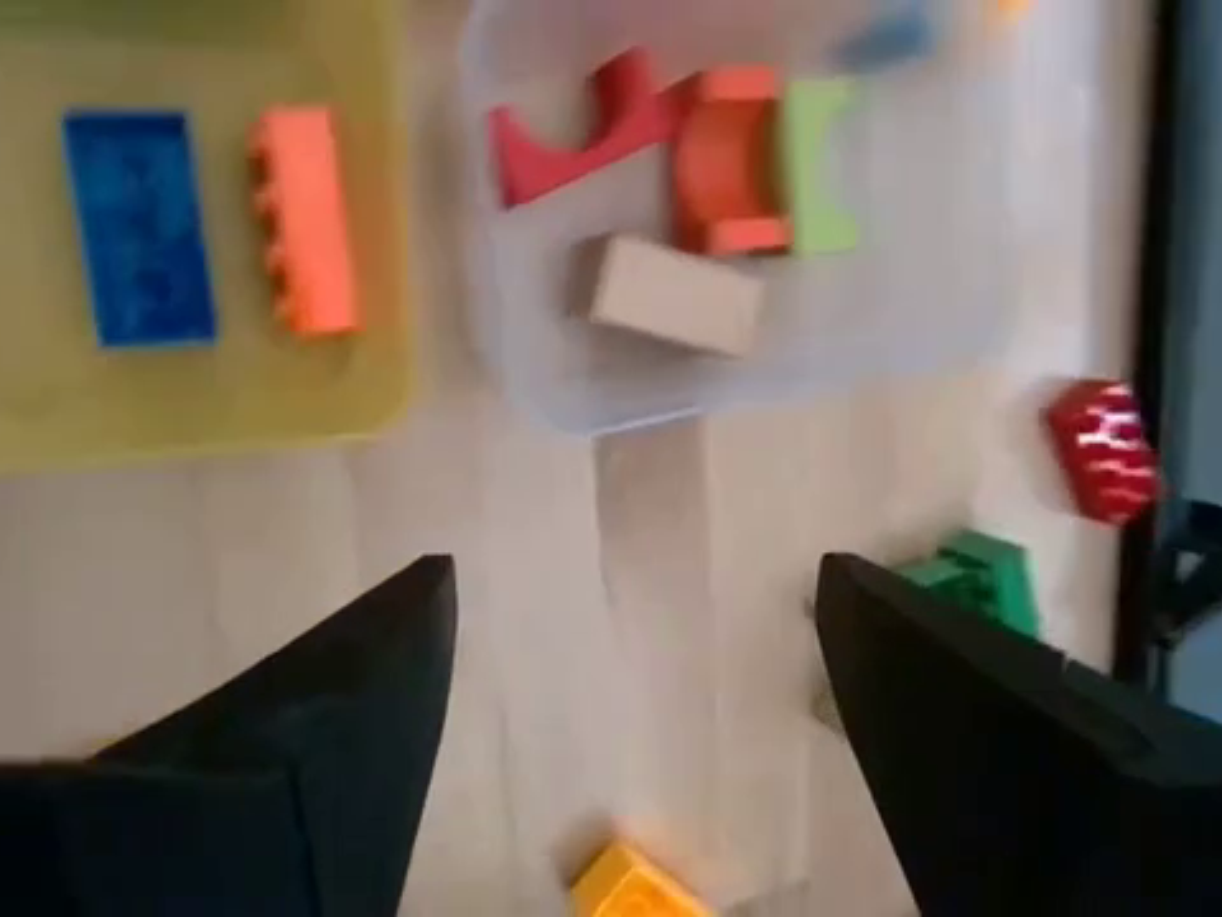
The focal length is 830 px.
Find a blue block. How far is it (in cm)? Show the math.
Location: (141, 222)
Opposite edges: (123, 111), (156, 345)
Apparent size = sqrt((156 - 123)**2 + (345 - 111)**2) = 236 px
Real size ~ 6.5 cm
Distance = focal length * real size / apparent size = 830 * 6.5 / 236 = 22.9 cm
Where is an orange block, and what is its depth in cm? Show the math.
Location: (304, 217)
Opposite edges: (286, 106), (321, 335)
Apparent size = sqrt((321 - 286)**2 + (335 - 106)**2) = 232 px
Real size ~ 6.5 cm
Distance = focal length * real size / apparent size = 830 * 6.5 / 232 = 23.3 cm
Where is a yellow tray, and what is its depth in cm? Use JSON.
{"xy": [62, 383], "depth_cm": 25.2}
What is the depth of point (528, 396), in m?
0.304
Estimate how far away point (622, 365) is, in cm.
31.5
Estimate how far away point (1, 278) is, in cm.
24.2
